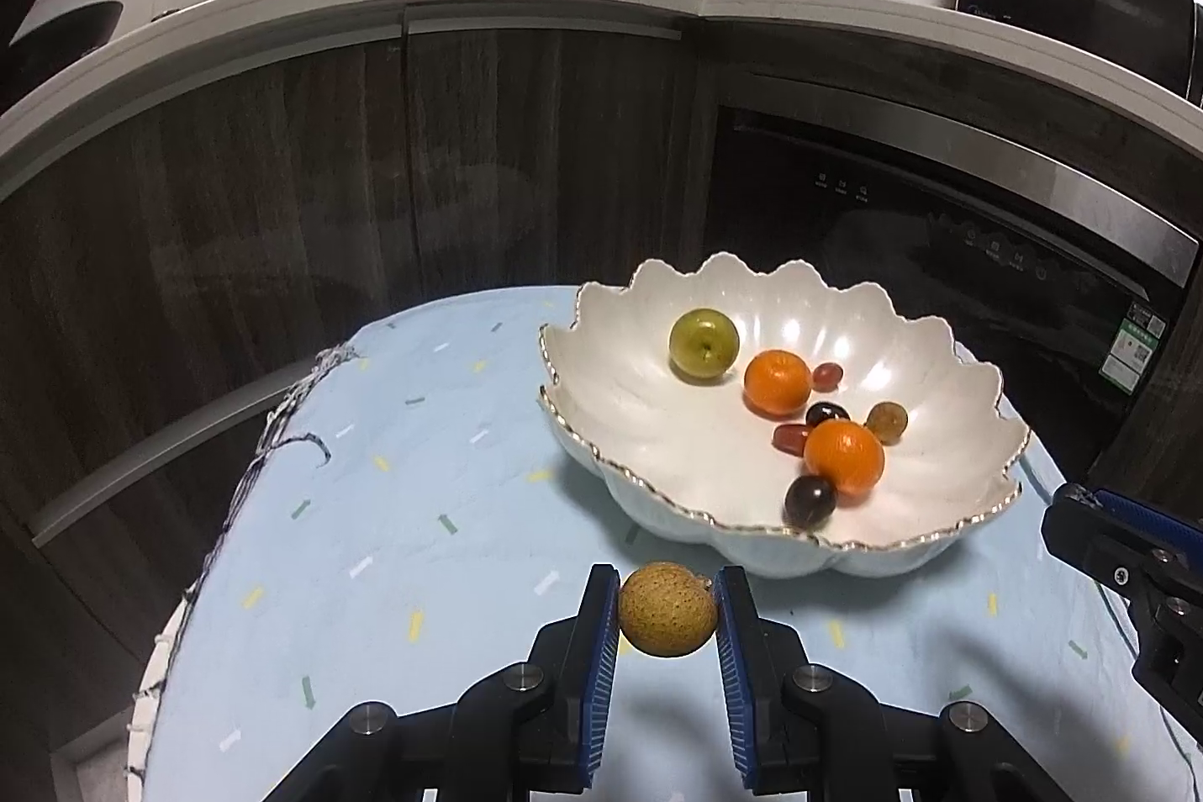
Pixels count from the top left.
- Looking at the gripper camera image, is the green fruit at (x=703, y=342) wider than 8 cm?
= no
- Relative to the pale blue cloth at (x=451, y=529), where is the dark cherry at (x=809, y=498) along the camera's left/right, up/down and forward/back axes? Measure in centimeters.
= 18.5 to the right, 1.6 up, 0.3 forward
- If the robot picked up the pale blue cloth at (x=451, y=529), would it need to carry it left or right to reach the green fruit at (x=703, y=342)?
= right
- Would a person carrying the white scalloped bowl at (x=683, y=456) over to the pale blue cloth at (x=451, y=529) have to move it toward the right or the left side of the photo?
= left
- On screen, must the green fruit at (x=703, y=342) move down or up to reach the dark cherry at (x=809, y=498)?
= down
